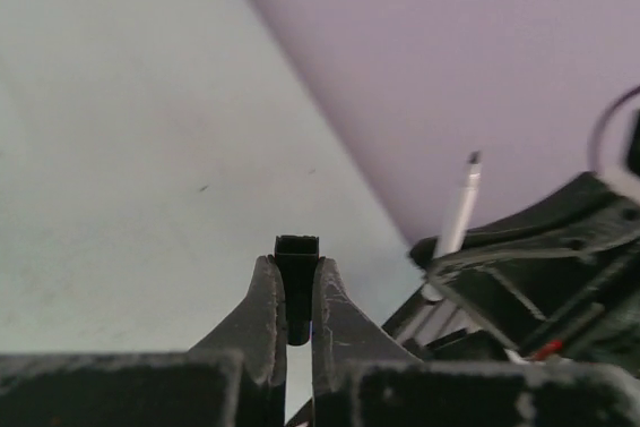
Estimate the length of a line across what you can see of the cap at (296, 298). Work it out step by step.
Actual size: about 3.1 cm
Edge pixels: (296, 236), (296, 344)
Size in the image = 344 - 236 = 108 px
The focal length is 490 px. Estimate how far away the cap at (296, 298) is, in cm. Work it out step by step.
Depth = focal length * actual size / size in the image = 490 * 3.1 / 108 = 14.1 cm
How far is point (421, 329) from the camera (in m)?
0.719
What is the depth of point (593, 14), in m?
0.670
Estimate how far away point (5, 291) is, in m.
0.341
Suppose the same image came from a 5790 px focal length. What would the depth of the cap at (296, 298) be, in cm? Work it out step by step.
Depth = focal length * actual size / size in the image = 5790 * 3.1 / 108 = 166.2 cm
